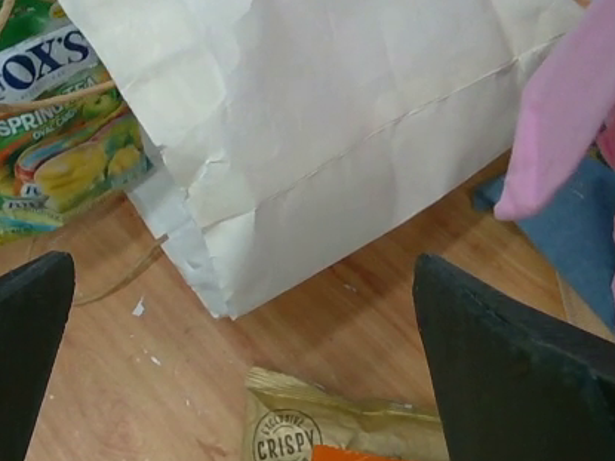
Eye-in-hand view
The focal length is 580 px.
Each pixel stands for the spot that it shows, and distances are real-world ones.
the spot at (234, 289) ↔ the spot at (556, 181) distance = 6.8 inches
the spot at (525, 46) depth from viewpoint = 15.0 inches
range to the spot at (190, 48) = 12.0 inches
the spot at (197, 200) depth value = 11.9 inches
